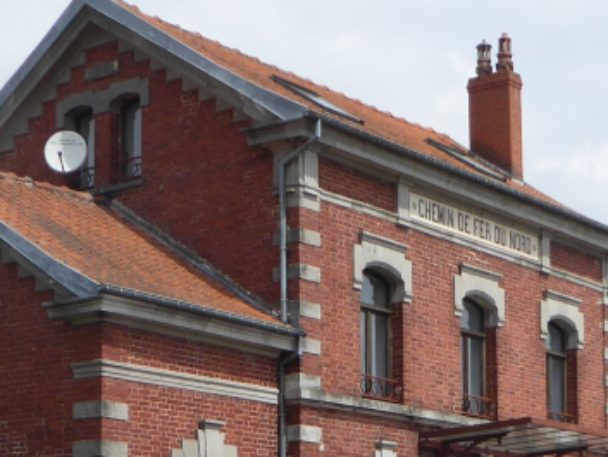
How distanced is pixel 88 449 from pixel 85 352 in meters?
1.18

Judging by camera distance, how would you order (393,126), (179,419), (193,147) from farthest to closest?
(393,126) > (193,147) > (179,419)

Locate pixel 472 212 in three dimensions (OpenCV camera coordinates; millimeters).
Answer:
(2732, -249, 24800)

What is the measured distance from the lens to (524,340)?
2569cm

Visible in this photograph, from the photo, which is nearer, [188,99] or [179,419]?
[179,419]

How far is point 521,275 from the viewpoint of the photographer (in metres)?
25.9

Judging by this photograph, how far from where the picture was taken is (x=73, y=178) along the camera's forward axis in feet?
79.3

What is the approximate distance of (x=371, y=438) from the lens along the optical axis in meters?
22.0

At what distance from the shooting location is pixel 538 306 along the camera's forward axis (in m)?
26.2

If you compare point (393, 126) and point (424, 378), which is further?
point (393, 126)

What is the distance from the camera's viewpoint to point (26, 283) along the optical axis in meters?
19.3

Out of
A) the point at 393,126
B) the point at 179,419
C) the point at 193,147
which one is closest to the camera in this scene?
the point at 179,419

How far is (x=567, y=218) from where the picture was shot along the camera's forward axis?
2663 centimetres

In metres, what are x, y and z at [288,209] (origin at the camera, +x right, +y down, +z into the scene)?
(-0.22, -0.26, 21.45)

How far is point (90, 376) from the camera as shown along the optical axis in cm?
1833

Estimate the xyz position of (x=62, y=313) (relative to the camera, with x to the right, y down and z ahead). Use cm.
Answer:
(-293, 102, 1849)

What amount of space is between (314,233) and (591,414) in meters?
8.35

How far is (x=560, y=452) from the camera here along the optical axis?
24066 millimetres

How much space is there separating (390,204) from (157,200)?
350 centimetres

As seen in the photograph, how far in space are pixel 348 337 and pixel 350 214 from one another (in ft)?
5.88

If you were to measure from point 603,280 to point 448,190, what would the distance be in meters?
5.59

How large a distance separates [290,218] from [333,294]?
127 centimetres
